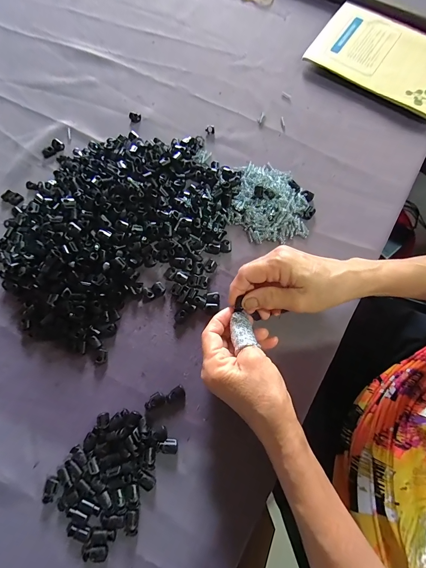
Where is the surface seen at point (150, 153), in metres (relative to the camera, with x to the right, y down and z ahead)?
(-0.078, -0.165, 0.354)

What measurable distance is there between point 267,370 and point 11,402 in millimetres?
275

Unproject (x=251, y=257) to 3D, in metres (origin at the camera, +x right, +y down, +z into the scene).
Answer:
(0.047, -0.033, 0.329)

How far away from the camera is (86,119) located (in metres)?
0.404

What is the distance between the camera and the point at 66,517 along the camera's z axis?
0.900 feet

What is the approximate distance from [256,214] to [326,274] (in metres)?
0.127

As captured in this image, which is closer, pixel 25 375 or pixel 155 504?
pixel 155 504

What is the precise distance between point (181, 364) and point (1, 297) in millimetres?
228

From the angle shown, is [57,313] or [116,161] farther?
[116,161]

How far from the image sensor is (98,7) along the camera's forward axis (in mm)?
468

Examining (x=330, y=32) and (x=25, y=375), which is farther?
(x=330, y=32)

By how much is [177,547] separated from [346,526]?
15.7 centimetres

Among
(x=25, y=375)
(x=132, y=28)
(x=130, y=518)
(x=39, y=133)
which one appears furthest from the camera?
(x=132, y=28)

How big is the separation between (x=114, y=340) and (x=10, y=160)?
292 mm

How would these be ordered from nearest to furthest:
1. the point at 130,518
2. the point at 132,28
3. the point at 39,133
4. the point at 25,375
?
1. the point at 130,518
2. the point at 25,375
3. the point at 39,133
4. the point at 132,28

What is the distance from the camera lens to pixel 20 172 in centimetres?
38.2

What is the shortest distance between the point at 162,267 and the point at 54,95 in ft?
1.046

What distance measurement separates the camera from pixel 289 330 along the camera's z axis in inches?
11.84

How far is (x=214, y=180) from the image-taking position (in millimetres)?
344

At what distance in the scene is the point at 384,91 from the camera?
36.9 cm

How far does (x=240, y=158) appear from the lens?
37.0 centimetres

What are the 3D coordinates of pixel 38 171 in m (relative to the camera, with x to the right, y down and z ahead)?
(-0.230, -0.151, 0.383)

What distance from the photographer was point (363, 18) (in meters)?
0.412
